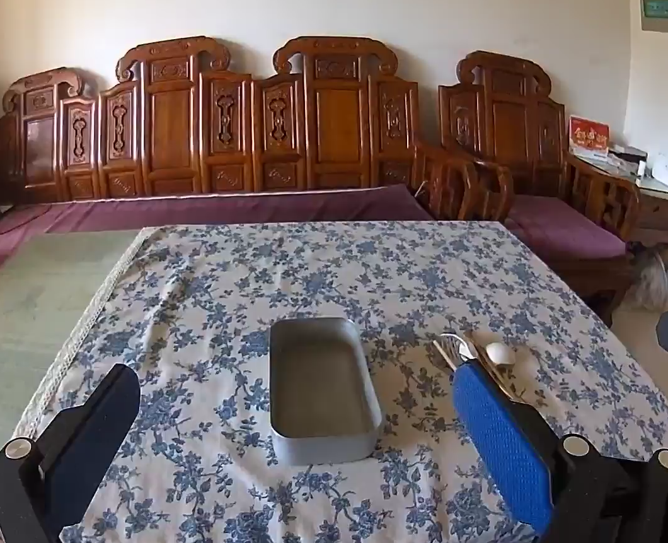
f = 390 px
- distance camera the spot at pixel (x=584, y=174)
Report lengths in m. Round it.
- Approximately 1.5 m.
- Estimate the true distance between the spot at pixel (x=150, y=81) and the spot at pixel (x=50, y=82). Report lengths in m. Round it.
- I get 0.6 m.
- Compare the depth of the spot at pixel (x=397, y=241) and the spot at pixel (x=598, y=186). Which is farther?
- The more distant is the spot at pixel (x=598, y=186).
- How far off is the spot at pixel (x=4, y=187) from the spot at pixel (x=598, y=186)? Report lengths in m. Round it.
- I'd say 2.8 m.
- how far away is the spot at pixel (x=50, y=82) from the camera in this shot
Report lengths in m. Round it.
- Maybe 1.3 m.
